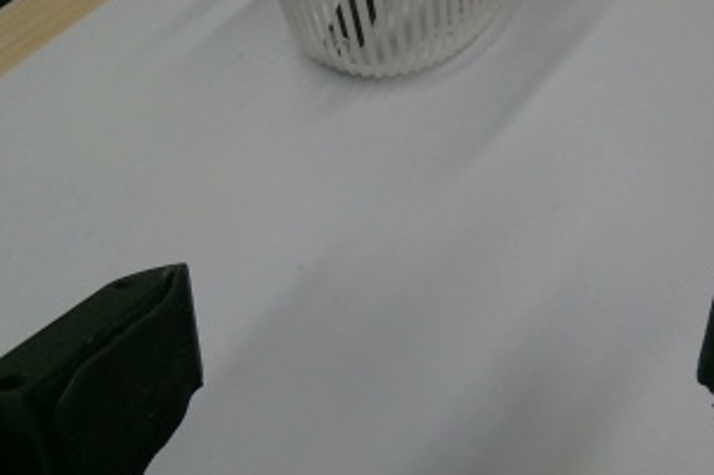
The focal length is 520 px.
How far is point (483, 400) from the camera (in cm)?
18.5
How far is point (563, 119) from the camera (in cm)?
23.8
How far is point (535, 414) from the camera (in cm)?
18.2
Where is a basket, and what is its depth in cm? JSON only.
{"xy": [391, 31], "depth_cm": 23.0}
